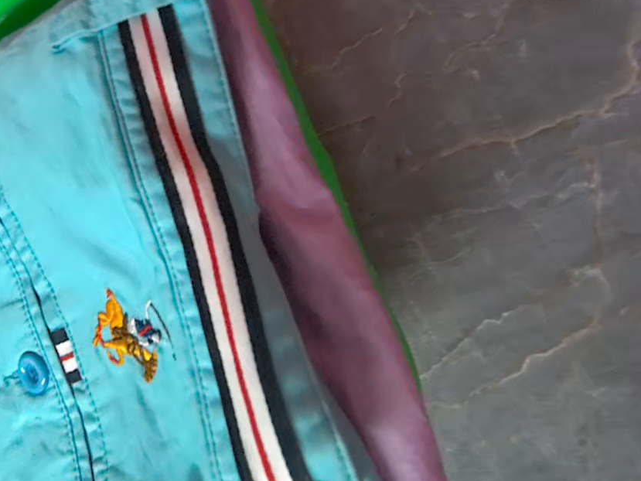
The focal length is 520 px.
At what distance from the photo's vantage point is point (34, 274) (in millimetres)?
180

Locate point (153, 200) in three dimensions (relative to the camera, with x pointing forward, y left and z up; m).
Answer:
(0.163, 0.054, 0.012)

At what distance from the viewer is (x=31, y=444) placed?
18.7 centimetres

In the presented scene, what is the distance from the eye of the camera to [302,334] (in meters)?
0.184

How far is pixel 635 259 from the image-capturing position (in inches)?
11.00

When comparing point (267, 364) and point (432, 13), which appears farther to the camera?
point (432, 13)

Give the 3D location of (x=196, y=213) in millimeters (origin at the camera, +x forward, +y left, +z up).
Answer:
(163, 40, 8)

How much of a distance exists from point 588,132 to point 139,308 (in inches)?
8.45

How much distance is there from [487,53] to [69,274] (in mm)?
219

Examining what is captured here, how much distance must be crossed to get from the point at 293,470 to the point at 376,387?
38mm

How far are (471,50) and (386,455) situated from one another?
0.188 meters

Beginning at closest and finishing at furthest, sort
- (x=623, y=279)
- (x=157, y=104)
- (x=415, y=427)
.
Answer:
(x=157, y=104) < (x=415, y=427) < (x=623, y=279)

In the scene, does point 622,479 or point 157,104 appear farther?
point 622,479

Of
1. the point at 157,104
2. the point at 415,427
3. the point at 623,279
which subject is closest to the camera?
the point at 157,104

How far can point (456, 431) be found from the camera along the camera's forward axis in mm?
291

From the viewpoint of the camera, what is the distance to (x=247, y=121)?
17.7 centimetres

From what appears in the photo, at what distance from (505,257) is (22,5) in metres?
0.254

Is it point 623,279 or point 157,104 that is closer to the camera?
point 157,104

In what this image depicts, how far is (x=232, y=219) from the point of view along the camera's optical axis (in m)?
0.165

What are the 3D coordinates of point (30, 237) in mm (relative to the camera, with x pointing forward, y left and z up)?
(177, 110, 1)

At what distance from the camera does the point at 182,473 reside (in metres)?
0.168

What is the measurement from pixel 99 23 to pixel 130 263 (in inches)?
3.03

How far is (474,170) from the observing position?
287 millimetres
